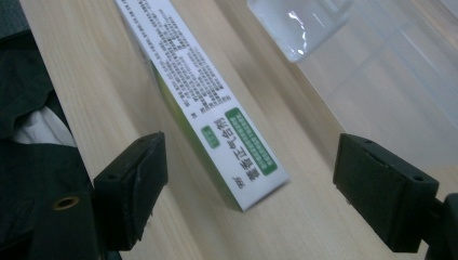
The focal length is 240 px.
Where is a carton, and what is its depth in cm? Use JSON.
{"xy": [199, 103], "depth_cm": 11.4}
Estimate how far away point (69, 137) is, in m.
0.257
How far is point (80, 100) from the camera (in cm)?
20.5
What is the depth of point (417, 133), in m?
0.168
